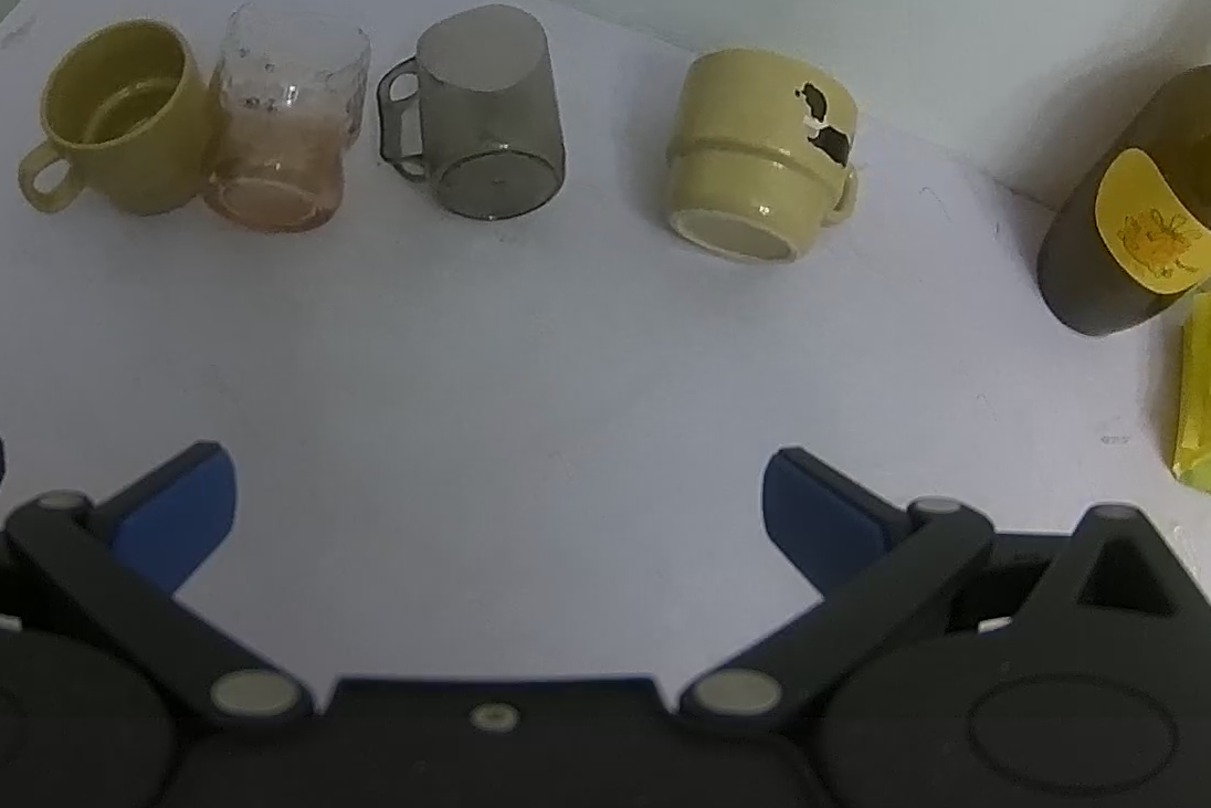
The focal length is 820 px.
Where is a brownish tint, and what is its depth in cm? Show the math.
Pixel: (286, 134)
Edge pixels: (221, 114), (359, 129)
Span in the image = sqrt((359 - 221)**2 + (129 - 114)**2) = 139 px
Real span ~ 7.2 cm
Distance from the camera = focal length * real span / span in the image = 820 * 7.2 / 139 = 42.5 cm
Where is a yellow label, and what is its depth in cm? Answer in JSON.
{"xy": [1173, 206], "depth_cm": 26.9}
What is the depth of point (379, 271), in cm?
39.5
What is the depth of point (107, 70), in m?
0.388
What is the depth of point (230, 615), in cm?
31.0
